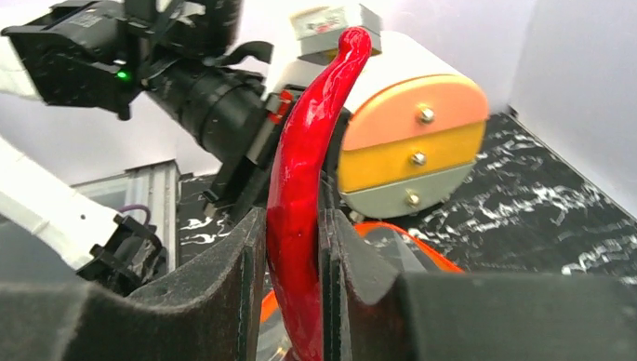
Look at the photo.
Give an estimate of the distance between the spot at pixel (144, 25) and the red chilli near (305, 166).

189 millimetres

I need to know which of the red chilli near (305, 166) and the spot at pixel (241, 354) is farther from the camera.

the red chilli near (305, 166)

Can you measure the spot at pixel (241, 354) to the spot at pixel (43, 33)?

268 millimetres

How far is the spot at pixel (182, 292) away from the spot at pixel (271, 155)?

175 millimetres

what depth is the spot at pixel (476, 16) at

741 millimetres

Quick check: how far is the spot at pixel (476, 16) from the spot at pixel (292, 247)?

757 millimetres

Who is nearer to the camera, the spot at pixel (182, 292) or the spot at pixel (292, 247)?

the spot at pixel (182, 292)

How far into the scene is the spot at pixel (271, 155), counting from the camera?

243 millimetres

